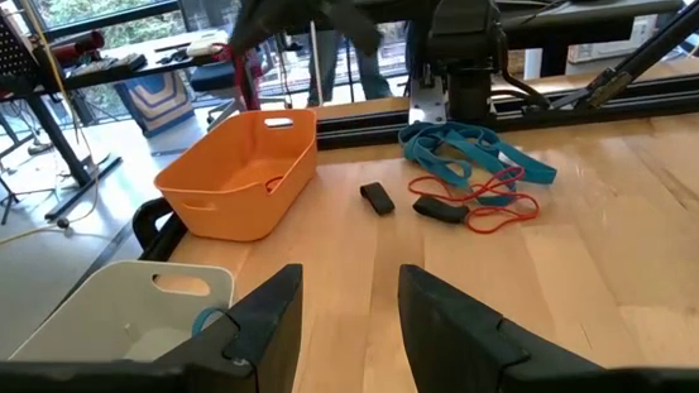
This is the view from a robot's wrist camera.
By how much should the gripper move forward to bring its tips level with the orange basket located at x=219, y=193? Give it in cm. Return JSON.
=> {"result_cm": 30.6}
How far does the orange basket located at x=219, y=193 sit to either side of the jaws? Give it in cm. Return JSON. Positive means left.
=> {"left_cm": 11.2}
